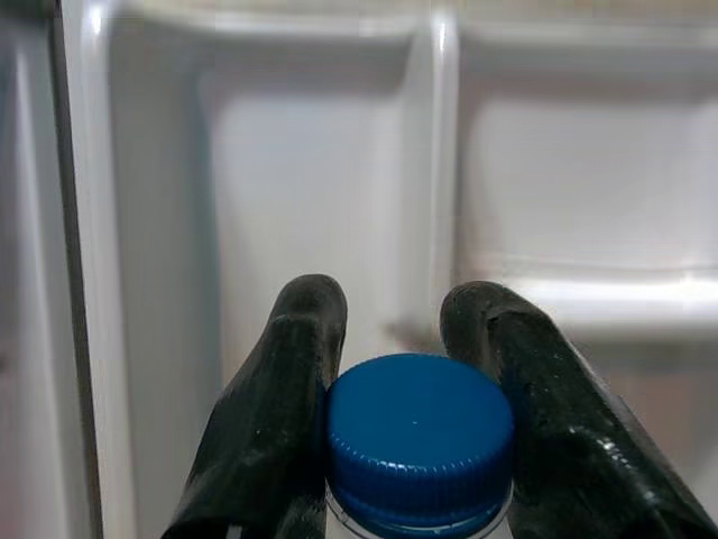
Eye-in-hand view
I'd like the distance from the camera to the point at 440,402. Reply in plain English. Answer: The point at 440,402 lies at roughly 6.8 cm from the camera.
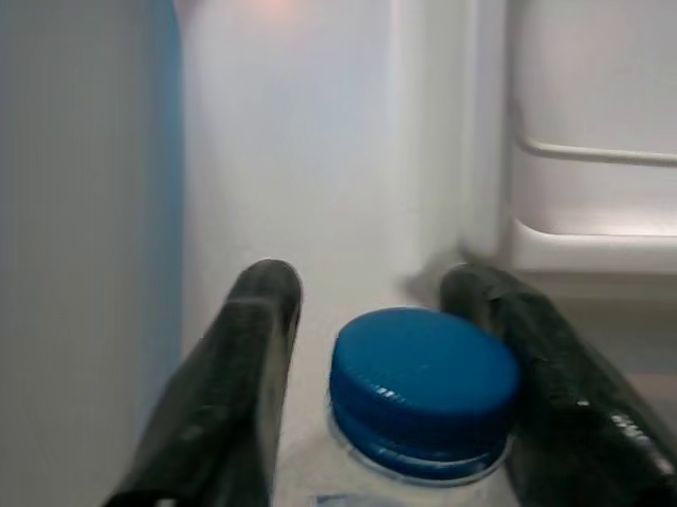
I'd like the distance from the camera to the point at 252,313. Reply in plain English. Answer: The point at 252,313 lies at roughly 7.0 cm from the camera.
